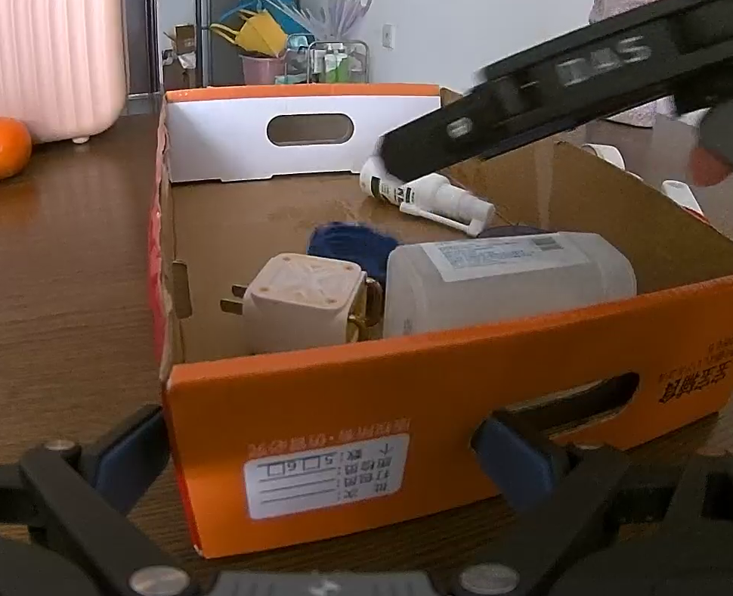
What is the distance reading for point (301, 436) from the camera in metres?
0.13

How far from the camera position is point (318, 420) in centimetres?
12.6

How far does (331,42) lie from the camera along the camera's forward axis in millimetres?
2155

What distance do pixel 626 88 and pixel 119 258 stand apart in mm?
279

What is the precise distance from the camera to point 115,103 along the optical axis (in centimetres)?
49.3

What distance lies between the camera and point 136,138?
51.8 centimetres

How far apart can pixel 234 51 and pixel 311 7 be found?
478 mm

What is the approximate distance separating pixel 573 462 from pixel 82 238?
1.063 ft

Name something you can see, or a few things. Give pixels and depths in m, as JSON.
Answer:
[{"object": "white spray bottle", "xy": [428, 197], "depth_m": 0.355}, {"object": "cream plug adapter", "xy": [303, 303], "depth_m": 0.209}, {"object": "blue ridged cap", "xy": [348, 243], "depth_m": 0.275}, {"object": "translucent bottle", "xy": [504, 280], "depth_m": 0.173}, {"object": "open orange cardboard box", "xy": [406, 379], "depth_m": 0.128}]

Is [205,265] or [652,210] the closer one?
[652,210]

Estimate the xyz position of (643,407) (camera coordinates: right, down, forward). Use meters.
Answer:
(0.096, 0.038, 0.176)

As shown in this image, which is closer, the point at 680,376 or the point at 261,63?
the point at 680,376

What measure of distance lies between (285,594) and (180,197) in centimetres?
36.0

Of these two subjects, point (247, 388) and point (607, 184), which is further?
point (607, 184)

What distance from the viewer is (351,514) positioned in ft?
0.50

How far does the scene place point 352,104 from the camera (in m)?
0.41

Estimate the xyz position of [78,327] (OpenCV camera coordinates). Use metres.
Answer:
(-0.137, 0.015, 0.244)

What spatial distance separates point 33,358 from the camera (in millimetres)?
221
